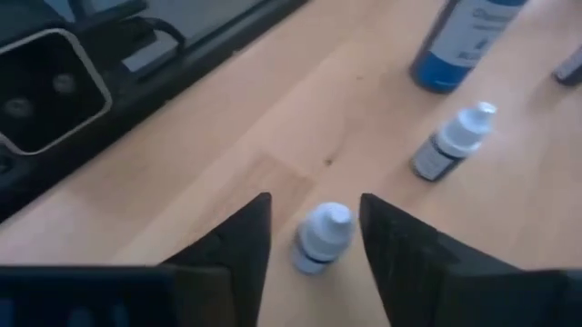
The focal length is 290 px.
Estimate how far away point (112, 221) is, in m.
0.123
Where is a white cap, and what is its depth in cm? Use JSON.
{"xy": [464, 132], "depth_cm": 12.2}
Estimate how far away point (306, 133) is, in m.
0.158
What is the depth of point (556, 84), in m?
0.199
